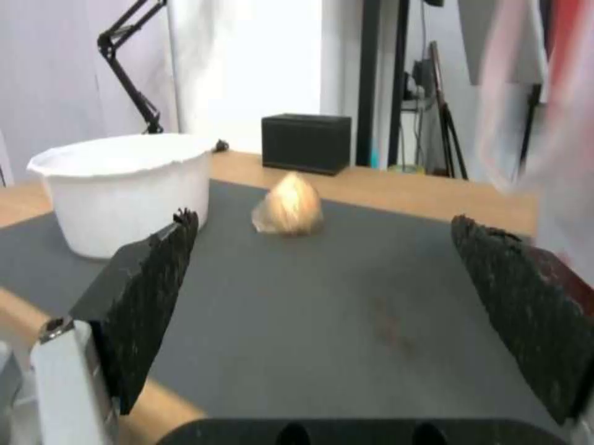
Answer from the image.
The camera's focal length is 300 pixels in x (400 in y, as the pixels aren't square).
> What distance separates the surface at column 362, row 236 from the surface at column 83, row 221? I need it in centimetres.
35.7
> What's the 3D distance the surface at column 43, row 104 to the surface at column 341, row 401? I need it in centimetres.
132.0
> Which is nearer to the camera, would you say: the surface at column 377, row 375 or the surface at column 43, row 104?
surface at column 377, row 375
> what's the real distance the surface at column 15, row 148 to the surface at column 126, row 358
I need it in centimetres.
134.7
> Depth to the surface at column 83, row 221, please. I need it in centimetres.
36.2
> Range to the surface at column 362, row 236? I need it in centimetres.
42.9
> Which of the surface at column 341, row 401 and the surface at column 15, row 148 is at the front, depth-wise?
surface at column 341, row 401
